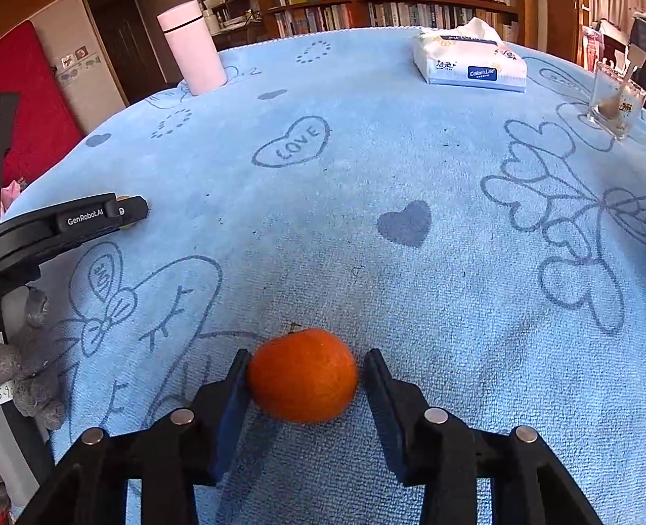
Length of the straight line joining pixel (532, 362) and the tissue pack near (472, 62) in millimetres? Answer: 309
What is the depth value of the orange near (302, 379) in millimetres? Answer: 93
Looking at this photo, is pixel (254, 496) or the tissue pack near (472, 62) farther from where the picture was taken? Answer: tissue pack near (472, 62)
How far from the camera would you say pixel (282, 428) is in millimetres? Answer: 108
As seen in the photo, which lies farther from the camera: pixel (177, 286) or pixel (111, 158)? Answer: pixel (111, 158)
Which of the two, pixel (317, 335) or pixel (156, 445), is further from the camera? Answer: pixel (317, 335)
Work out how far pixel (532, 362) is from the camera's viewpoint. In millimetres, please. Answer: 107
Can you estimate how far pixel (282, 428) is from the orange near (302, 379) in millimetres? Answer: 33
